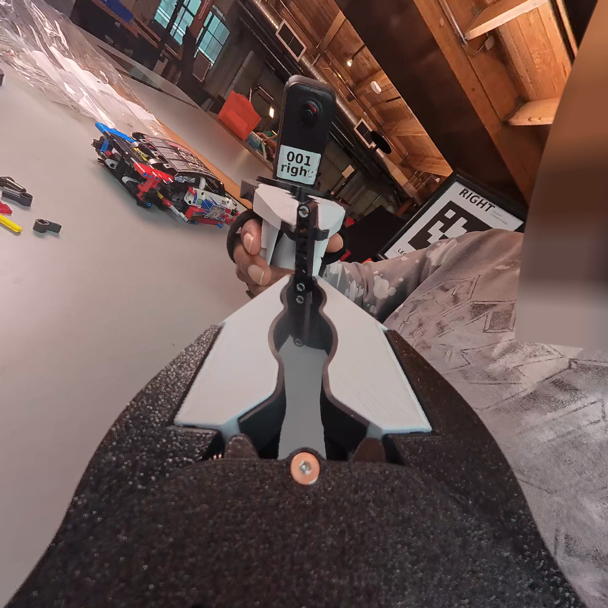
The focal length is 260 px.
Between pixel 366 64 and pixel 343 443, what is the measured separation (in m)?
6.83

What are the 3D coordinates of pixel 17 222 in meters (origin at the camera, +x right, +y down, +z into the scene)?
(-0.214, -0.061, 0.191)

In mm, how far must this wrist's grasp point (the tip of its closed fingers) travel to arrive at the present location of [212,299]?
173

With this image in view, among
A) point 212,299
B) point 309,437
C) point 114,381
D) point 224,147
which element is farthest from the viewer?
point 224,147

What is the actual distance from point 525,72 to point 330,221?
4.64 m

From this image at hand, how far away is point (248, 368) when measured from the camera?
0.258ft

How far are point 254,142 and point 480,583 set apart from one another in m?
3.38

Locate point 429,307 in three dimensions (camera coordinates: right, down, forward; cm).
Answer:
(15.8, 0.5, 32.0)

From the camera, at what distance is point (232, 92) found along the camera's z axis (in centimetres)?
228.1

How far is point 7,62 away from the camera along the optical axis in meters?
0.34

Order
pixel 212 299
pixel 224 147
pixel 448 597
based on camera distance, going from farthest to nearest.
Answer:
1. pixel 224 147
2. pixel 212 299
3. pixel 448 597

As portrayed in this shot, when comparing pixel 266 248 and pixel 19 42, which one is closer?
pixel 266 248

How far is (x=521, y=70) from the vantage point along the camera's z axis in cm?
298.9

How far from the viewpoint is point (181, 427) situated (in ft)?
0.21

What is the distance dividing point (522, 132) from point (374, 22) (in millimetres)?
2466

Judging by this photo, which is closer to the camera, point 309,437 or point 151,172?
point 309,437

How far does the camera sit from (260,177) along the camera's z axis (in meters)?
0.22

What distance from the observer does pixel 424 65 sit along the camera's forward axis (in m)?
3.06

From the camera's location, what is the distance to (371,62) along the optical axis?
15.591 feet

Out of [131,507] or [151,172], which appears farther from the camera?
[151,172]

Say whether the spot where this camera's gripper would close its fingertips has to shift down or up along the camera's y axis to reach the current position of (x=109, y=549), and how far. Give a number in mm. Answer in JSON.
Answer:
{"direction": "down", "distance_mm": 54}

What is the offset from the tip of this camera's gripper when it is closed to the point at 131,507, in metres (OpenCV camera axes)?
(-0.031, 0.051, -0.107)

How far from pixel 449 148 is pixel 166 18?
14.834ft

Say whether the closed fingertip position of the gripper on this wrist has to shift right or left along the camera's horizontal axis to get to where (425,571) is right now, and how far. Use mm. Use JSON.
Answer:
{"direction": "right", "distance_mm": 19}

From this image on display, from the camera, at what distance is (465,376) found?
23.9 cm

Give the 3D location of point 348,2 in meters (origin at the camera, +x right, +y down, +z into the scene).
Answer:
(0.468, -3.190, 2.701)

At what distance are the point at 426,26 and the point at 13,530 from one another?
14.719 ft
